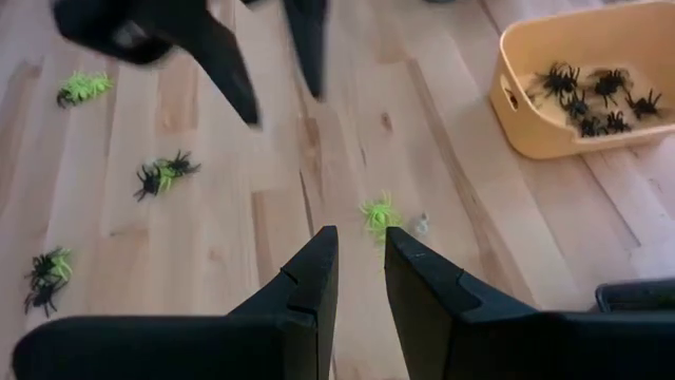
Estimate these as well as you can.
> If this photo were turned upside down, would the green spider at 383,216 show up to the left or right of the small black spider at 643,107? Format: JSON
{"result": "right"}
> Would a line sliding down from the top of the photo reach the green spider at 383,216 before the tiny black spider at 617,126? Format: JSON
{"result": "no"}
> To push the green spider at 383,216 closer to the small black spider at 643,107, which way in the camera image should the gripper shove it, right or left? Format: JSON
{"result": "right"}
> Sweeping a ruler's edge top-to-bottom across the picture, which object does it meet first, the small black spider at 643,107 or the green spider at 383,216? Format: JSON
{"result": "the small black spider"}
